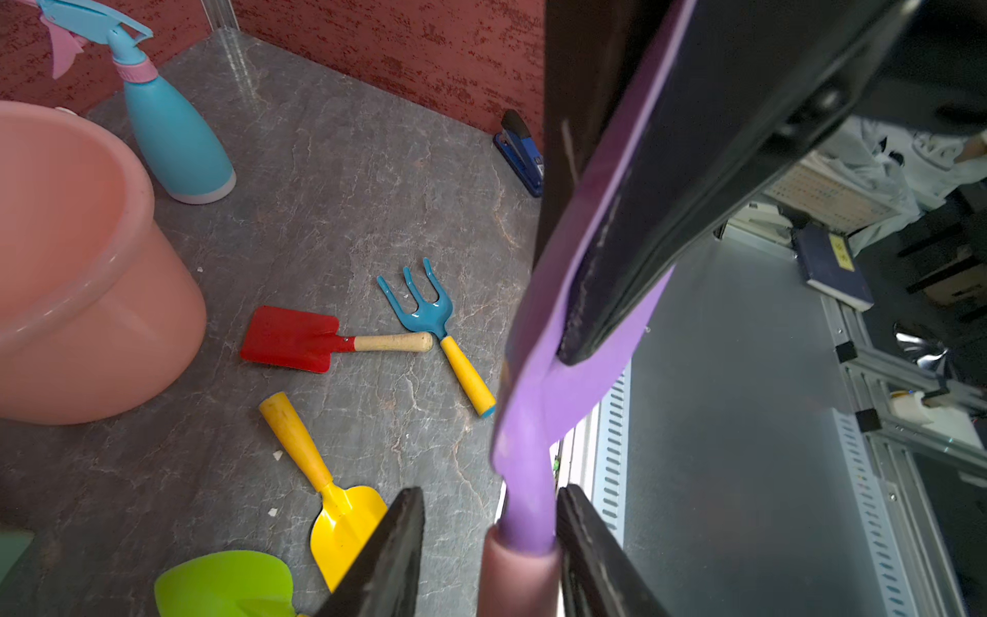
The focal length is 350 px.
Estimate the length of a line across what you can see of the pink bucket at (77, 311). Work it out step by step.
True span: about 23.2 cm
Edges: (102, 128), (102, 418)
Apparent span = 418 - 128 = 290 px
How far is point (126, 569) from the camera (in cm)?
29.2
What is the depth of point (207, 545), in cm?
31.0
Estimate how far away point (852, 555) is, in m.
0.43
